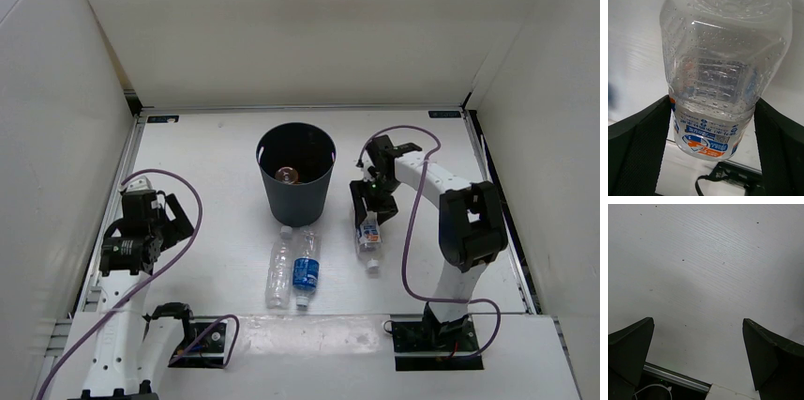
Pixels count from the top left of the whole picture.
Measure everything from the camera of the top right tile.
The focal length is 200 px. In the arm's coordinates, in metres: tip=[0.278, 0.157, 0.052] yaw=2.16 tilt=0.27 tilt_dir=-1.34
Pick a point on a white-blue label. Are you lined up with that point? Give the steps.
White-blue label: at (707, 134)
Going straight down, the gripper lands at: (712, 99)
Offset right in the picture ~ 0.002 m
Offset up in the picture ~ -0.009 m
Picture right, in the arm's axes = (cos(yaw), sin(yaw)) = (cos(2.16), sin(2.16)) = (-0.556, 0.831)
Picture up, in the arm's axes = (-sin(yaw), cos(yaw)) = (-0.831, -0.556)
Move = offset right * picture right + offset up * picture up = 0.002 * (-0.556, 0.831) + (-0.009) * (-0.831, -0.556) = (0.006, 0.007) m
New position = tip + move = (0.278, 0.157) + (0.006, 0.007) = (0.284, 0.164) m
Distance to move = sqrt(0.006**2 + 0.007**2) = 0.009 m
Lined up (within 0.02 m)? 0.009 < 0.02, so yes
